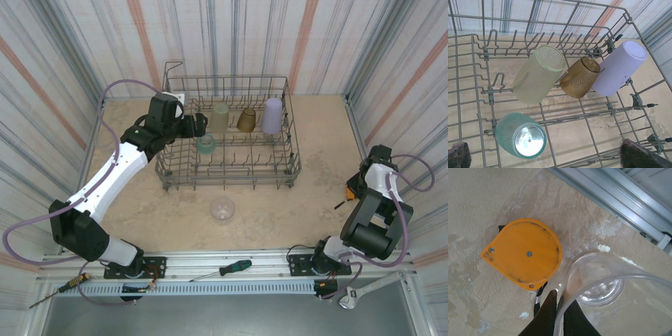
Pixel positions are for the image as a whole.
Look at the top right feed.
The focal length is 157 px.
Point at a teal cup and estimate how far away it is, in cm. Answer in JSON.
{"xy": [521, 135], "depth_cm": 22.7}
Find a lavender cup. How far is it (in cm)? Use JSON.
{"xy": [619, 67], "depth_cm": 34.5}
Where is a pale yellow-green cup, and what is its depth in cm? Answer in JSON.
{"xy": [538, 74], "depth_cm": 27.1}
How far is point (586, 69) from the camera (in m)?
0.325
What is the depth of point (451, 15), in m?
0.321
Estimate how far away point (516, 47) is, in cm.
46.5
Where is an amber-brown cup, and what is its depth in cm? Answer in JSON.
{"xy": [580, 77], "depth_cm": 33.6}
